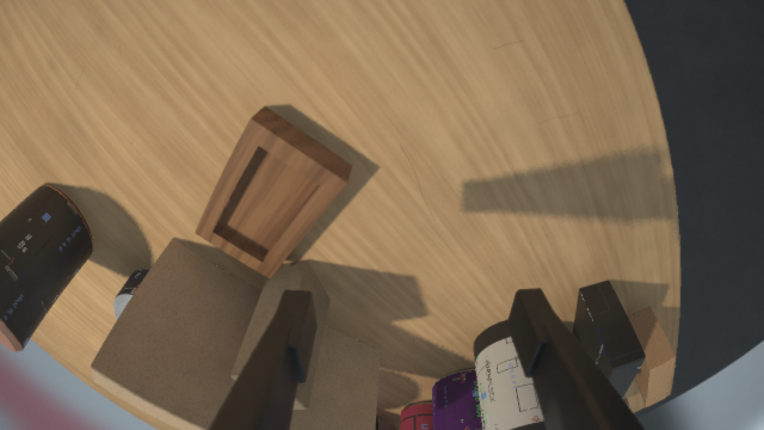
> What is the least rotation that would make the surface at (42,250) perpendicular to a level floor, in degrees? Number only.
0
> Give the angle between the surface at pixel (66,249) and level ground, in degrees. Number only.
90
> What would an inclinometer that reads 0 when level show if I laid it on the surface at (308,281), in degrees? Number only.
90
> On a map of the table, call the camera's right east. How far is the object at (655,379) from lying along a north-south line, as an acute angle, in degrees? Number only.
39
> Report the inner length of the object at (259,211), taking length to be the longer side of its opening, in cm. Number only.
6
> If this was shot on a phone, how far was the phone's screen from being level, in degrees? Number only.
35
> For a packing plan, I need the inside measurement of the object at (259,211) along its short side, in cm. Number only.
3
